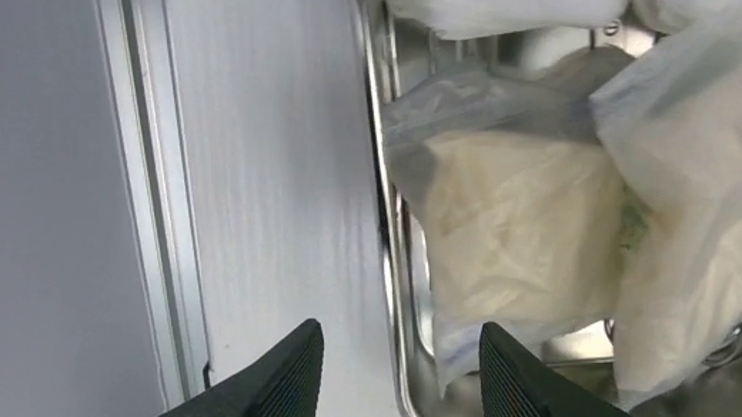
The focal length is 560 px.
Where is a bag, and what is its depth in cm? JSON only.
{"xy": [504, 174], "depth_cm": 16.7}
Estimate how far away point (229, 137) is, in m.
0.206
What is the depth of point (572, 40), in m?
0.188
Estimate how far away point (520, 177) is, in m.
0.168
